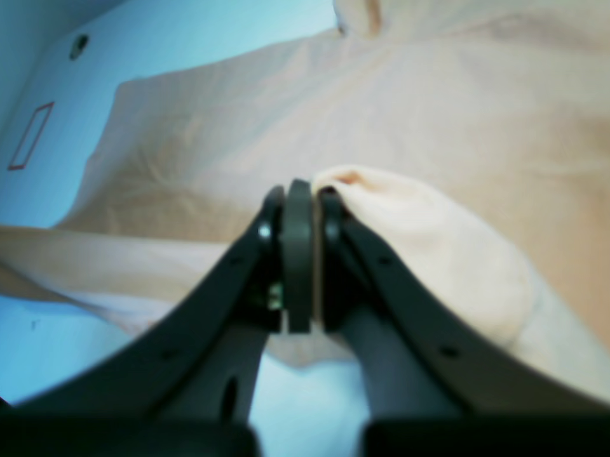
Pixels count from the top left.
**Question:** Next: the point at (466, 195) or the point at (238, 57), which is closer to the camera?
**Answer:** point at (466, 195)

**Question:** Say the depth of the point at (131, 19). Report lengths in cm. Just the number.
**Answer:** 65.1

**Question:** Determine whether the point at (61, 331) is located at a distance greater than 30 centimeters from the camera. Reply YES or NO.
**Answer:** YES.

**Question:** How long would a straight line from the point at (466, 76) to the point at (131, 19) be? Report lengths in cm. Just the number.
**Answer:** 65.1

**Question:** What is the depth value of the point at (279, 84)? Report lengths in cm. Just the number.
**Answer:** 37.2

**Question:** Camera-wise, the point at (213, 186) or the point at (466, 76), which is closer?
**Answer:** point at (466, 76)

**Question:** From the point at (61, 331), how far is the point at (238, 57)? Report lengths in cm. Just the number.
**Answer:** 40.0

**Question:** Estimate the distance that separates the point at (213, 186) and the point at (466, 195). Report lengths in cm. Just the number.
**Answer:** 25.1

